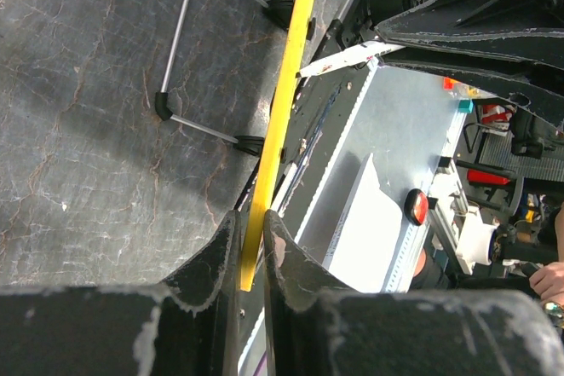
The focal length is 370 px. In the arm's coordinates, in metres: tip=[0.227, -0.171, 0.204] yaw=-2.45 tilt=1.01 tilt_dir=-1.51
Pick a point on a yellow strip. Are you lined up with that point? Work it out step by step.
Yellow strip: pixel (265, 180)
Where the gripper would land, going straight down: (81, 172)
Gap right in the image ≈ -0.001 m
Gap up in the image ≈ 0.016 m (measured parallel to the ground, though from here the point appears below the landing spot)
Image right, in the arm's axes = (cos(yaw), sin(yaw)) = (cos(-2.45), sin(-2.45)) = (-0.770, -0.638)
Image up, in the arm's axes = (-sin(yaw), cos(yaw)) = (0.638, -0.770)
Move = gap right × image right + gap up × image up = -0.001 × (-0.770, -0.638) + 0.016 × (0.638, -0.770) = (0.011, -0.012) m
Goal = tip + move = (0.227, -0.171) + (0.011, -0.012) = (0.238, -0.183) m
Length of the move = √(0.011² + (-0.012)²) = 0.016 m
Lined up (within 0.02 m)? 0.016 < 0.02, so yes
